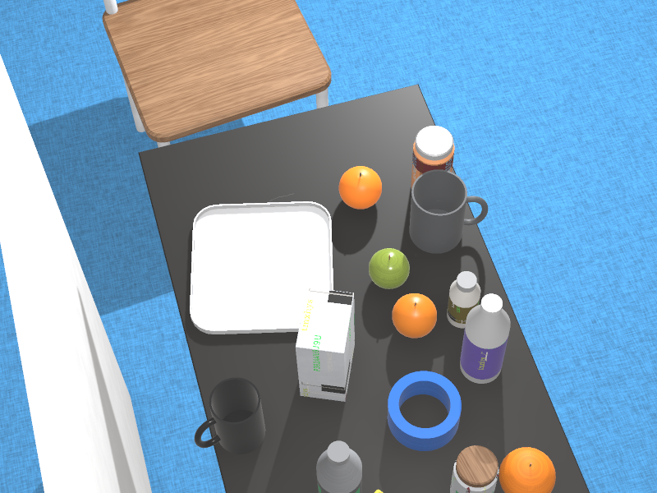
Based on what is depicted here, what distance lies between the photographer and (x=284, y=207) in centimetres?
206.5

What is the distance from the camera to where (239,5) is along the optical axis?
292.2 cm

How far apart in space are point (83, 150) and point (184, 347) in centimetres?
65.7

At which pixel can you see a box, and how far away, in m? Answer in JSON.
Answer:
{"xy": [325, 343], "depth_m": 1.750}

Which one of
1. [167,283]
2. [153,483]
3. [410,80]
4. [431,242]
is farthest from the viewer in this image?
[410,80]

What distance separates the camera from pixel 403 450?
6.032 feet

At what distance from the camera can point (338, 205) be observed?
6.784 ft

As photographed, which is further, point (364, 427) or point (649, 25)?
point (649, 25)

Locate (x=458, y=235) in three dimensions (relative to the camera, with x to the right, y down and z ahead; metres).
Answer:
(0.209, -0.018, 1.999)

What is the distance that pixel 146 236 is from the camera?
3138 millimetres

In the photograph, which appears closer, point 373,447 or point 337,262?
point 373,447

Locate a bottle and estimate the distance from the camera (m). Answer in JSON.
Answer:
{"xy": [462, 298], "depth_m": 1.872}

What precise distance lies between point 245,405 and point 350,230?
35.8 cm

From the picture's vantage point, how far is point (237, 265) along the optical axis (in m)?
2.008

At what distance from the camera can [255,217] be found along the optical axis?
205.6cm

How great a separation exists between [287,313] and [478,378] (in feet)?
1.037

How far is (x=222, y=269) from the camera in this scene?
2.005 meters

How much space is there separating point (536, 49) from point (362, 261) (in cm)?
161.0

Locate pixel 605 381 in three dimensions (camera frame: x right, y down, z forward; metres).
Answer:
(0.646, 0.315, 2.898)
